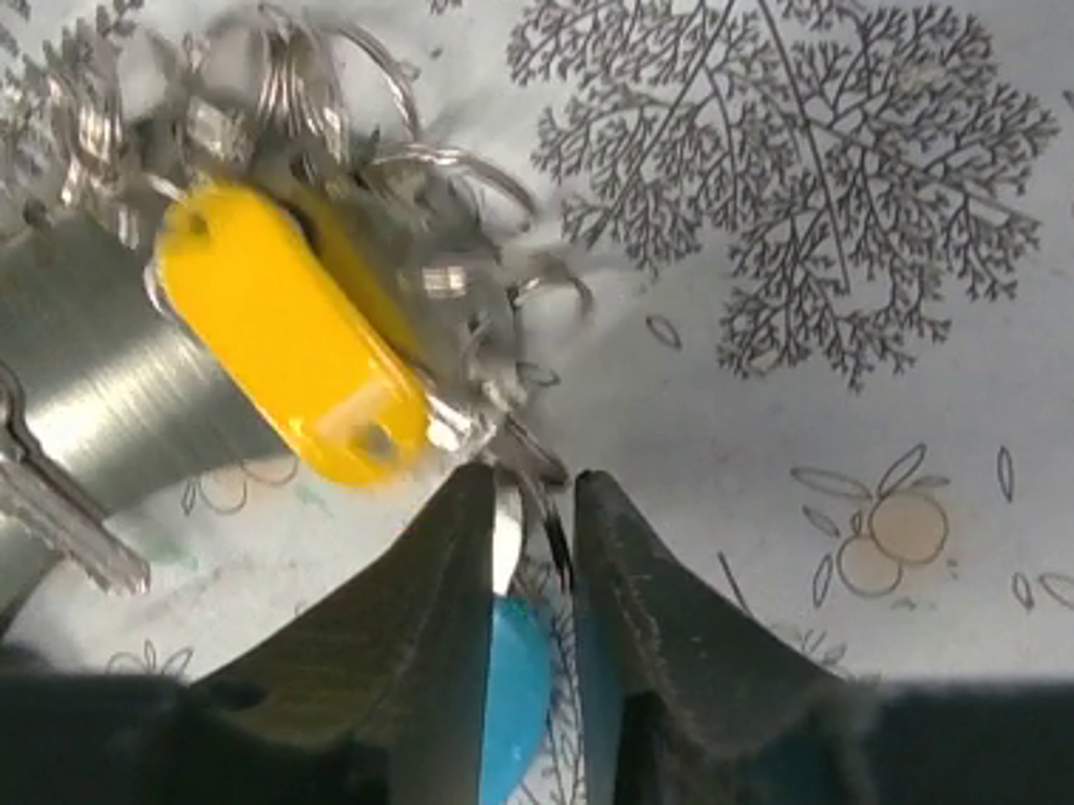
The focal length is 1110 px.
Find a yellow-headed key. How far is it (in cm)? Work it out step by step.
Location: (247, 282)
Edge pixels: (183, 205), (406, 469)
Apparent size = sqrt((406 - 183)^2 + (469 - 205)^2) = 346 px
Actual size ≈ 4.2 cm
Depth = focal length * actual size / apparent size = 1110 * 4.2 / 346 = 13.5 cm
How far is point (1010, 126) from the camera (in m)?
0.132
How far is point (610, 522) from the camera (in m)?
0.120
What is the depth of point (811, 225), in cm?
14.1
